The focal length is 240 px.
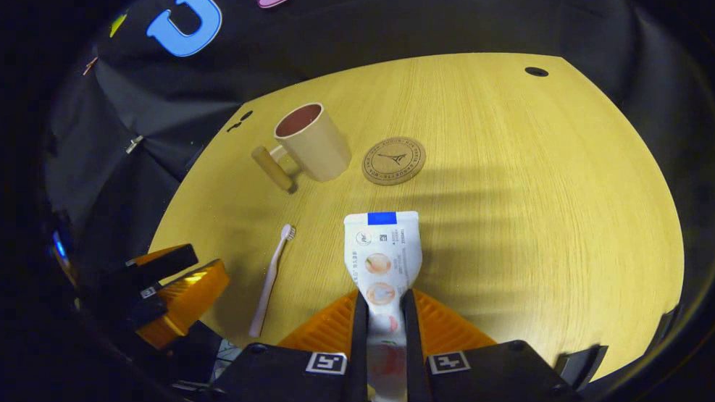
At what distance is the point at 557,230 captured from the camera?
0.569 ft

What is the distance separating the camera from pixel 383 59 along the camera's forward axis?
1.795ft

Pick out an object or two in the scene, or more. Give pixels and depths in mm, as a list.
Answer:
- toothpaste [382,267]: 132 mm
- tabletop [534,216]: 195 mm

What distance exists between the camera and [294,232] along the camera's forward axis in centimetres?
31.7

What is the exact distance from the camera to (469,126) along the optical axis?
30.6cm

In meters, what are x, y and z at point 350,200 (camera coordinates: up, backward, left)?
(0.001, -0.312, 0.010)

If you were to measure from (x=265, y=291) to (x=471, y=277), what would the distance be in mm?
253

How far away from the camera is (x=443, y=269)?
210mm

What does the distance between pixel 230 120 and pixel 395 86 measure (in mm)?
718

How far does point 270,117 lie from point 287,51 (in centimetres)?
25.2

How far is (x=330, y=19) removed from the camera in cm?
42.8

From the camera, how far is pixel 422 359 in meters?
0.067

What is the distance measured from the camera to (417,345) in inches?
3.09

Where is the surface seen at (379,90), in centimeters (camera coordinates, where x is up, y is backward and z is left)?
(27.9, -46.5, -4.6)

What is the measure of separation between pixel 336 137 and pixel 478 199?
0.696 feet

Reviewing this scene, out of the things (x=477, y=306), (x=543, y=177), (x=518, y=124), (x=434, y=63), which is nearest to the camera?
(x=477, y=306)

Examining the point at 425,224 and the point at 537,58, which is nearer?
the point at 425,224

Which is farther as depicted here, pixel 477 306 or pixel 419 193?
pixel 419 193
